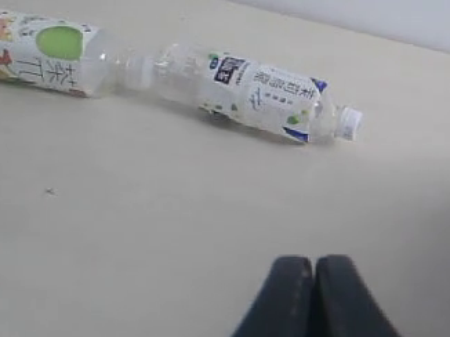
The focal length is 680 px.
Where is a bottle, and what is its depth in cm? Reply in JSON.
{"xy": [276, 101], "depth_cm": 64.1}
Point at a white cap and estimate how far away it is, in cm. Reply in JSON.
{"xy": [138, 66], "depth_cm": 68.3}
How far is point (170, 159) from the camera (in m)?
0.64
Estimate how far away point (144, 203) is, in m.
0.59
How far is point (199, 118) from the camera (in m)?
0.69
